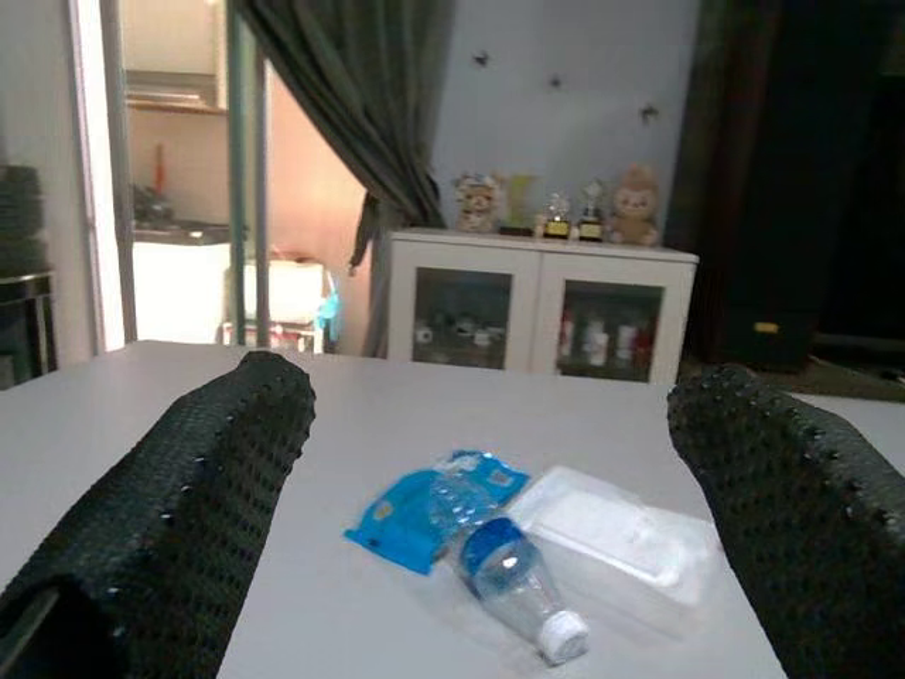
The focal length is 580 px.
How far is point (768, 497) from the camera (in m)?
0.08
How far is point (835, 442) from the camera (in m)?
0.07
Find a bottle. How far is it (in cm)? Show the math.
Pixel: (504, 569)
Edges: (493, 615), (549, 577)
Span in the image = √((549 - 493)² + (615 - 577)²) = 68 px
True span ≈ 4.3 cm
Depth = focal length · true span / span in the image = 580 · 4.3 / 68 = 36.7 cm
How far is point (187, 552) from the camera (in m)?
0.06
